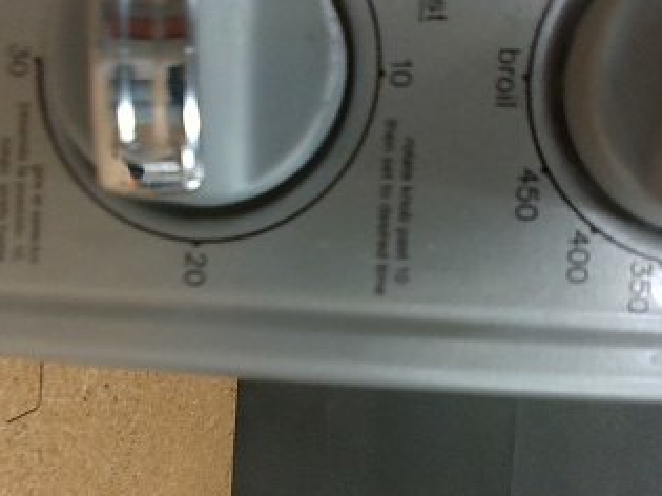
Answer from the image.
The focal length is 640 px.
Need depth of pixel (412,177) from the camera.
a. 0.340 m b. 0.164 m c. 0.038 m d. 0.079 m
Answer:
d
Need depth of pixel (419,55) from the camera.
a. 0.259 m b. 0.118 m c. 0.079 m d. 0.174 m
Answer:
c
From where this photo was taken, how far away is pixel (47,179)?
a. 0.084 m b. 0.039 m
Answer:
a
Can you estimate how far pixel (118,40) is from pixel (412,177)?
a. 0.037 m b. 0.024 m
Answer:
a
